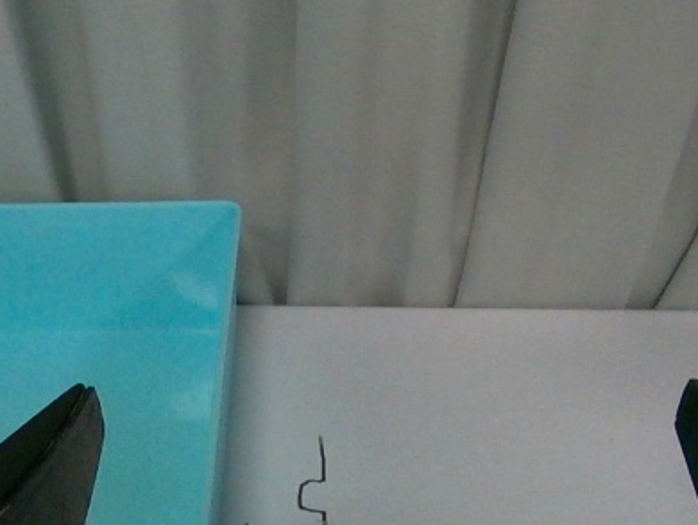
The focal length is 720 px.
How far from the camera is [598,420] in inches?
18.51

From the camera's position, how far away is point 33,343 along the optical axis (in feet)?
1.609

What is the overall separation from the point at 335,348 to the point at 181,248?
0.130 metres

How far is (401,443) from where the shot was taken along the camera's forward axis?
0.445m

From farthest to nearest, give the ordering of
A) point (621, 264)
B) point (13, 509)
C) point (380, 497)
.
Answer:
point (621, 264)
point (380, 497)
point (13, 509)

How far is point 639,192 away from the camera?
1.615 ft

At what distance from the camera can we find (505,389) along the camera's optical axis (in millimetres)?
488

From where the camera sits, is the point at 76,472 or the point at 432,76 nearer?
the point at 76,472

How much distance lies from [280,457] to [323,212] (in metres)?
0.167

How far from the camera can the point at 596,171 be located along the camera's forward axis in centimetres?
47.8

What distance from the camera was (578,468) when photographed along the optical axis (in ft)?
1.433

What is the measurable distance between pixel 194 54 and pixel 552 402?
1.048ft

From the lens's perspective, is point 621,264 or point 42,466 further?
point 621,264

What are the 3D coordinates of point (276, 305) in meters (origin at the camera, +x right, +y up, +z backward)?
(-0.056, -0.033, -0.552)

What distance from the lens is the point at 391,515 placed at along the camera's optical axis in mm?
401

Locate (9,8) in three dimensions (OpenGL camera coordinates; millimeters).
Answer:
(-194, 145, -393)

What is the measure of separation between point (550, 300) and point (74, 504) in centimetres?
50.5
